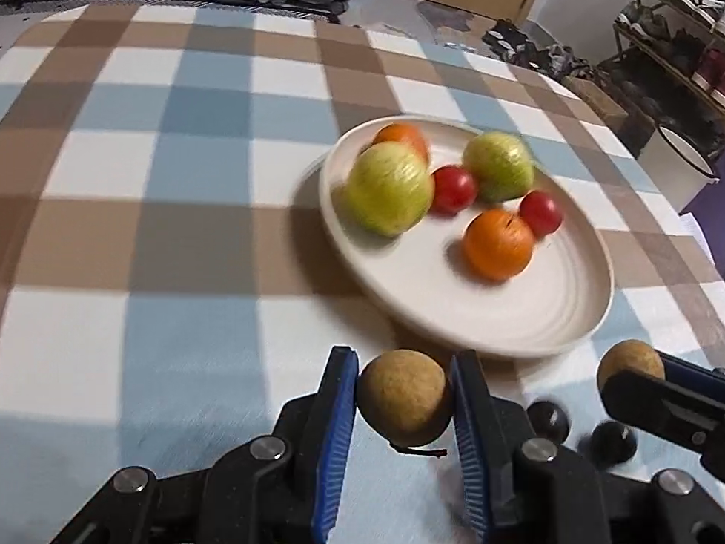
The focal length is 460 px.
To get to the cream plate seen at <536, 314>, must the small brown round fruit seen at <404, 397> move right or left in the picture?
right
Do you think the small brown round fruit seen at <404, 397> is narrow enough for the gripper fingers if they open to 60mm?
Yes
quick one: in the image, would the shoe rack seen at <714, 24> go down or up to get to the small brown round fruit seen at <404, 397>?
down
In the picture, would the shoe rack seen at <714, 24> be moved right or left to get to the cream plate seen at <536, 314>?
left
